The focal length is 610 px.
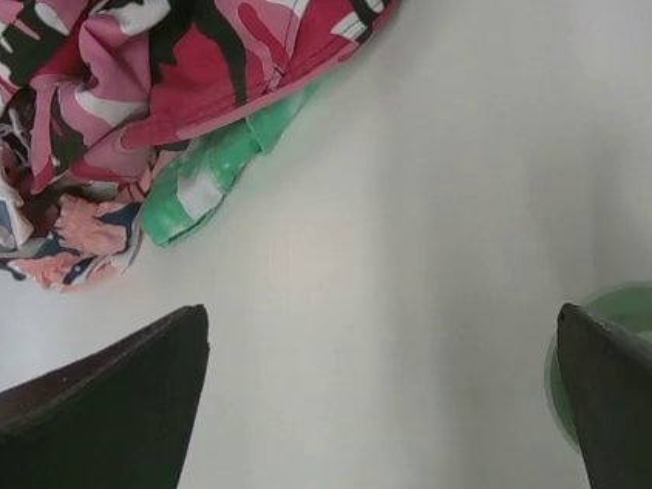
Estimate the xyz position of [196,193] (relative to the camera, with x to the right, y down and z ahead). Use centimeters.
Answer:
(-9.9, -3.9, 47.9)

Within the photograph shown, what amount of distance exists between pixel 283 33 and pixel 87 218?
0.216 meters

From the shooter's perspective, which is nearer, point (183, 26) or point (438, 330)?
point (438, 330)

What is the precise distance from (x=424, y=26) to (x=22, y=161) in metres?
0.329

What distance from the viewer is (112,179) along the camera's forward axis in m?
0.506

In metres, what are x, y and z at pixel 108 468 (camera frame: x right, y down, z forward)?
(-0.034, 0.036, 0.099)

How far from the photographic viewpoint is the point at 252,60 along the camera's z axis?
16.90 inches

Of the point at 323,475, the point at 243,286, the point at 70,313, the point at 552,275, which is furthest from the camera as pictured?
the point at 70,313

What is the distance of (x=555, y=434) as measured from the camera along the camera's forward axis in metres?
0.328

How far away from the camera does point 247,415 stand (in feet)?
1.456

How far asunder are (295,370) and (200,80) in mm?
220

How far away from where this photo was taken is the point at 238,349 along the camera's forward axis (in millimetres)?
460

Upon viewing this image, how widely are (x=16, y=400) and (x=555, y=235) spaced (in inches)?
12.42

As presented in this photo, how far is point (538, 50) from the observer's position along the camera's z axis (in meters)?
0.377

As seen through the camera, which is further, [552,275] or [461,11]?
[461,11]

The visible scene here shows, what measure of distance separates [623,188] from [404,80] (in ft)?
0.562

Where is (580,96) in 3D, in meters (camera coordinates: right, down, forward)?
(0.156, -0.091, 0.357)

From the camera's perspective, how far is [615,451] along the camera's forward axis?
0.106 m

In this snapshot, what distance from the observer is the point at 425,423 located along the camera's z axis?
36.9 cm

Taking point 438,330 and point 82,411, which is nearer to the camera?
point 82,411

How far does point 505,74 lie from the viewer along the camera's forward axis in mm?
386

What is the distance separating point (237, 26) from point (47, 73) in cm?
14.6

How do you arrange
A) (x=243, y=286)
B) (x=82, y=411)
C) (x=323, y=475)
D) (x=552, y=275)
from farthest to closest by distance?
(x=243, y=286) > (x=323, y=475) > (x=552, y=275) > (x=82, y=411)
